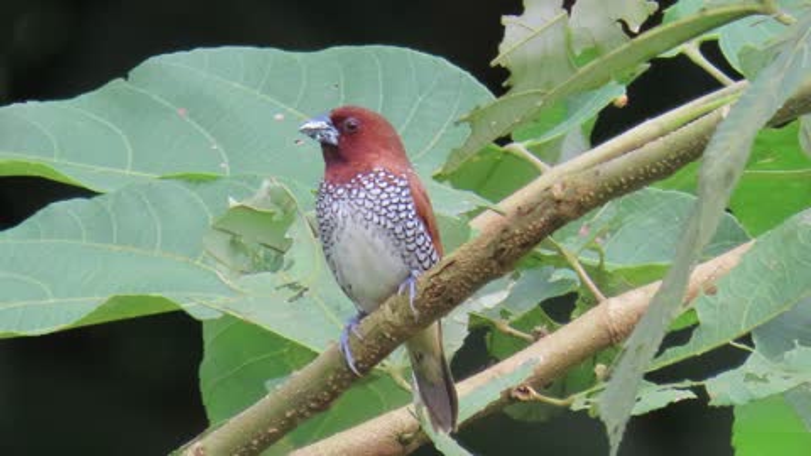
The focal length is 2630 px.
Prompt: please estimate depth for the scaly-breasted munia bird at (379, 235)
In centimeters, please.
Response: 83.1 centimeters

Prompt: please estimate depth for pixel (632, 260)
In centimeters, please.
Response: 75.9 centimeters

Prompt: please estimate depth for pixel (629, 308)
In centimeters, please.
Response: 68.9 centimeters

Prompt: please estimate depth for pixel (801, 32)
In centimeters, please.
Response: 47.6 centimeters

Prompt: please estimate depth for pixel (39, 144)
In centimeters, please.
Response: 75.0 centimeters

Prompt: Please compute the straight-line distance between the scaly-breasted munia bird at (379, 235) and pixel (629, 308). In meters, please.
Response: 0.159 meters

